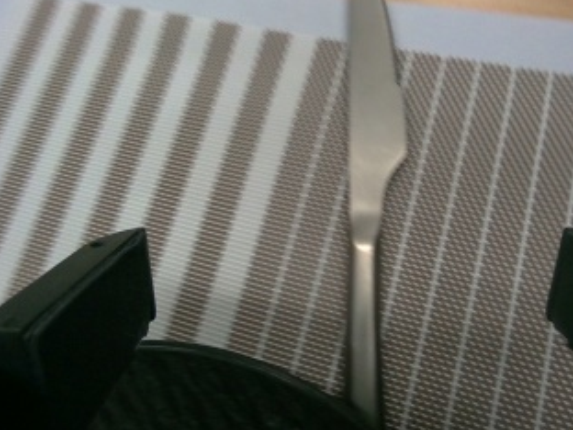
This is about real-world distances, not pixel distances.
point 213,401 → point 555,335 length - 107 mm
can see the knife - True
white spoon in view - False
